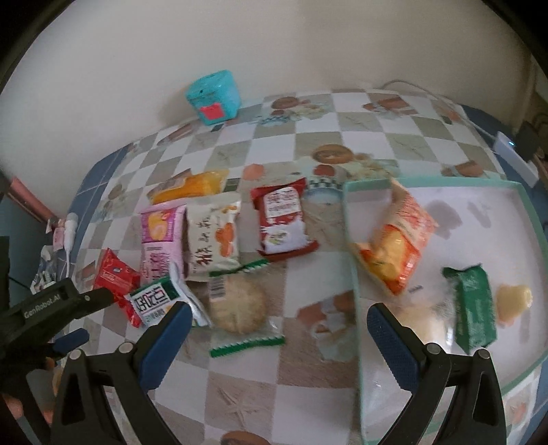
**The teal-rimmed tray at (352, 260) or the point at (188, 321): which one is nearer the camera?**
The point at (188, 321).

**The point at (266, 200) or the point at (400, 251): which one is nearer the camera?**
The point at (400, 251).

**The orange packet at (393, 240) or the point at (417, 117): which one is nearer the camera?**
The orange packet at (393, 240).

**Give the depth of the point at (409, 232) relative to the camera. Answer in cm.**
14.1 cm.

